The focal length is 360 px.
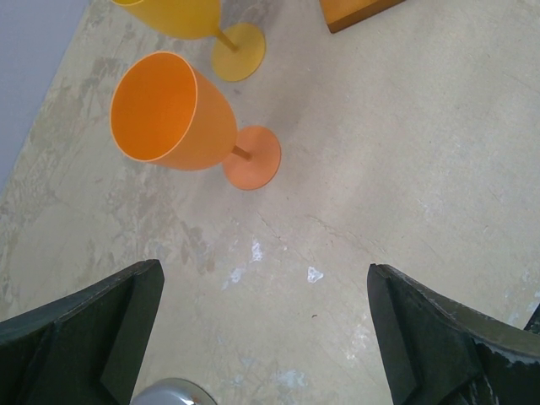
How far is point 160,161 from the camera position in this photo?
0.266 meters

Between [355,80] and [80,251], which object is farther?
[80,251]

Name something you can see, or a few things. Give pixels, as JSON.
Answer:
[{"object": "orange glass", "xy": [172, 114]}]

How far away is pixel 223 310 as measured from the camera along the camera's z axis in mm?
409

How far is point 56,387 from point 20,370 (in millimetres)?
14

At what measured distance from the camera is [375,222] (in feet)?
1.158

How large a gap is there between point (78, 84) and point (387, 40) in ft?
1.490

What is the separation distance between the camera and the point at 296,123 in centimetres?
40.1

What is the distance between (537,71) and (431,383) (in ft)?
1.125

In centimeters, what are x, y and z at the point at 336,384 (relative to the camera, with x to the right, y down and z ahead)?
(6.5, 17.8, 34.9)

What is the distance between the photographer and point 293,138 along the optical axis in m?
0.400

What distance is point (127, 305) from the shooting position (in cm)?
11.3

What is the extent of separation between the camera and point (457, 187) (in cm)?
32.7

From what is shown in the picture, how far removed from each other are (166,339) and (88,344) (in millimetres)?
376

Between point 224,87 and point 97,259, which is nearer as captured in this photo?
point 224,87

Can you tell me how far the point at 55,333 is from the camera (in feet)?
0.254

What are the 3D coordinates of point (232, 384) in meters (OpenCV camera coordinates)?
(-0.041, 0.198, 0.393)

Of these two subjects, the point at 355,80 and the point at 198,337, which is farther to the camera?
the point at 198,337
